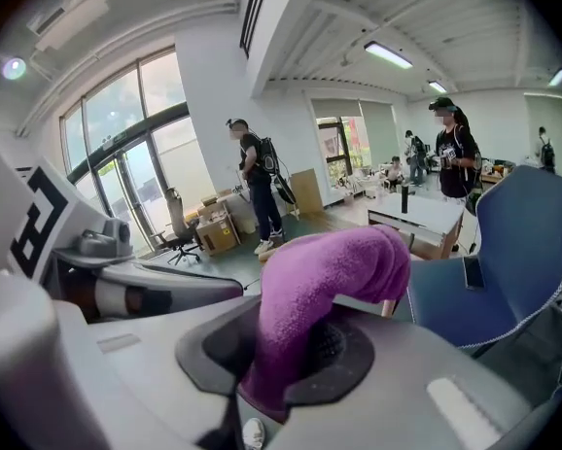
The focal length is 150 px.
[request] Can you tell how much farther the camera is from point (275,227) than from point (382,276)?
[reply] 6.3 feet
[request] If I'm looking through this camera, how far away is point (318,208)?
[reply] 10.2 feet
[request] Estimate how far point (264,226) lies from point (224,127) in the physical scene.
[reply] 6.4 feet
[request] Seen from the camera, which is farther off, point (264,226) or point (224,127)?
[reply] Point (224,127)
[request] What distance is point (390,182) from the camera at?
[reply] 9.8 feet
[request] Could you estimate how far point (176,109) is from the camera?
[reply] 6.5 feet
[request] what's the real distance point (390,182) to point (176,109)
[reply] 15.8 feet
